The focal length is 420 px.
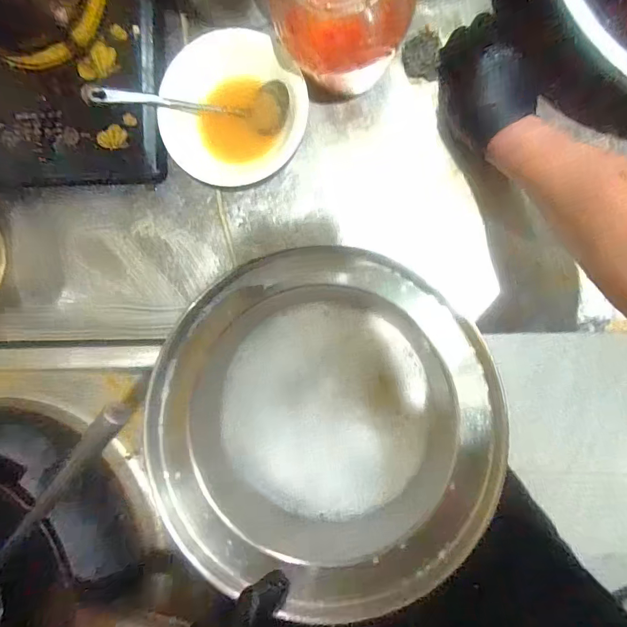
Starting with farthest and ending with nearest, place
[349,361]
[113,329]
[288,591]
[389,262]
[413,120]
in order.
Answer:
[113,329]
[413,120]
[349,361]
[389,262]
[288,591]

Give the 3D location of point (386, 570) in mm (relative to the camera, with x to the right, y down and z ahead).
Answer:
(58, 205, 336)

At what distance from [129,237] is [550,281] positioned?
0.519m

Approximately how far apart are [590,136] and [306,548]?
0.541 m

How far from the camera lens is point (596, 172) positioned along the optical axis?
31.4 centimetres

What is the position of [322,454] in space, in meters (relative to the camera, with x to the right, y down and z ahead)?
(0.010, 0.150, 0.447)

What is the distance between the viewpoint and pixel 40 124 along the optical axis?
0.495 metres

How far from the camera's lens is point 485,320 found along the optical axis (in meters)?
0.512

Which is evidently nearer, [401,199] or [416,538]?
[416,538]

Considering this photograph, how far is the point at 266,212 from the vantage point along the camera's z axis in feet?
1.706

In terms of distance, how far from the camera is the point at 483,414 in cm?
35.2

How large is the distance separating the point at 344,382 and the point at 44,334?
0.459 m

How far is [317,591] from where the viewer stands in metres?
0.333

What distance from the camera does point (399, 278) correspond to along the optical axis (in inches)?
15.40

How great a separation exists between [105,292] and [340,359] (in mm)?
340

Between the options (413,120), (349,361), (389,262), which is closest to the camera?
(389,262)

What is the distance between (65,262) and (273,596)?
1.575ft

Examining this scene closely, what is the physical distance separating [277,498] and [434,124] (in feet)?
1.496

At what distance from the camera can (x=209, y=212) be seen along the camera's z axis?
0.525m

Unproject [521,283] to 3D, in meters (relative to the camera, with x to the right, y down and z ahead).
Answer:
(0.246, -0.035, 0.497)

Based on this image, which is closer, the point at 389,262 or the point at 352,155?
the point at 389,262

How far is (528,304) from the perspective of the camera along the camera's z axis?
0.498 m
